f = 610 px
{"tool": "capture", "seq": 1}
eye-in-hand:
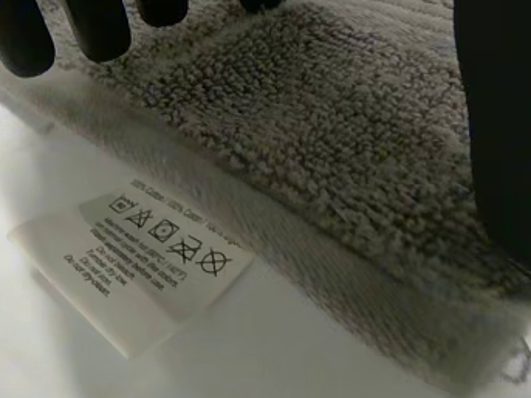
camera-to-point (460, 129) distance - 5.1 in
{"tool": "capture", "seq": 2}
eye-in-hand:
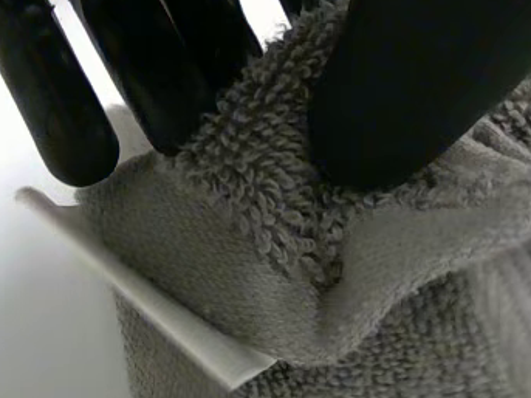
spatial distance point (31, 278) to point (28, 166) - 2.8 in
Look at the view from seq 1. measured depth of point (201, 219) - 5.4 in
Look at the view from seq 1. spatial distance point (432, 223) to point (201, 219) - 2.0 in
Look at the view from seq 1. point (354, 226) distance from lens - 4.7 in
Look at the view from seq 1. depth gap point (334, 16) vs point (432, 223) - 1.8 in
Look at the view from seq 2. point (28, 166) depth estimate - 9.7 in
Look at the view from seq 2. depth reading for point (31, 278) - 7.5 in
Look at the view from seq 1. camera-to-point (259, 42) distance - 6.5 in
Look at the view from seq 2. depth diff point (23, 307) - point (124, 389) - 1.1 in
